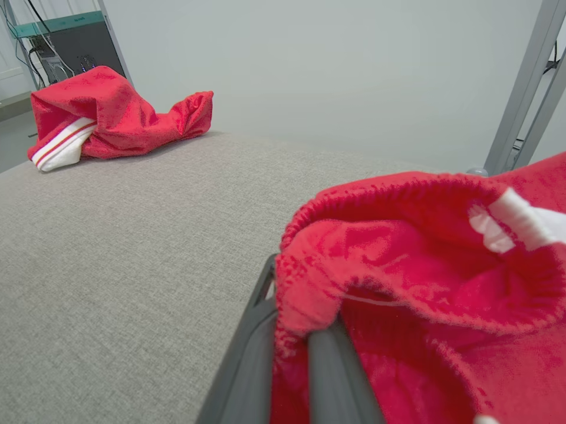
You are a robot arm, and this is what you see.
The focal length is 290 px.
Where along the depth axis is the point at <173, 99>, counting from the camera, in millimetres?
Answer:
About 817 mm.
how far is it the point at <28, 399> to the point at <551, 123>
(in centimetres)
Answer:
~65.4 cm
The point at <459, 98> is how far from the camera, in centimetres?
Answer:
The depth is 46.7 cm.
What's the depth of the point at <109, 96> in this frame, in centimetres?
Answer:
31.5 cm.
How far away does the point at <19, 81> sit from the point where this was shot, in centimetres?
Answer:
It's 140.9 cm away.
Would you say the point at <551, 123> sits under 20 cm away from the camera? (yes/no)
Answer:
no
